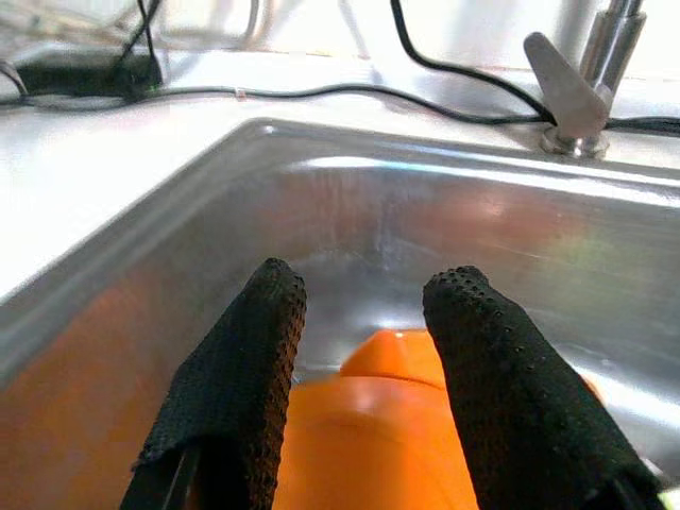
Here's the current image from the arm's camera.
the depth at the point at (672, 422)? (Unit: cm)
Looks like 32.3 cm.
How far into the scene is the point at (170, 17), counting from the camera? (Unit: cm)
About 43.5 cm.
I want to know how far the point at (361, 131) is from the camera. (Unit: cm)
Close to 35.0 cm.
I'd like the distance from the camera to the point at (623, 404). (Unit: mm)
It's about 337 mm away.
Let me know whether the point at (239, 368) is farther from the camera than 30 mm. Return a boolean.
true
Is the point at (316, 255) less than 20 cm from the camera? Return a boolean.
false
